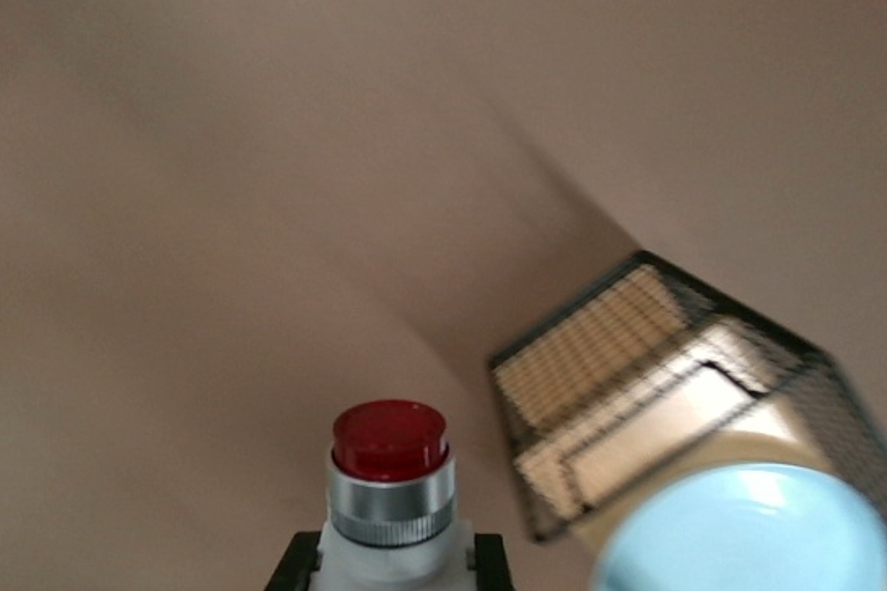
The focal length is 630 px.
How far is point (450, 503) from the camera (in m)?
0.14
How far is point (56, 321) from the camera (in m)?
0.52
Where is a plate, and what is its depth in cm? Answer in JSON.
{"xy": [762, 560], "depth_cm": 41.2}
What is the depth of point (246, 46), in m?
0.45
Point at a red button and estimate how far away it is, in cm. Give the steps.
Pixel: (389, 442)
Edges: (335, 446), (443, 435)
Span in pixels = sqrt((443 - 335)**2 + (446 - 435)**2) = 109 px
Real span ~ 2.2 cm
Distance from the camera = focal length * real span / span in pixels = 630 * 2.2 / 109 = 12.7 cm
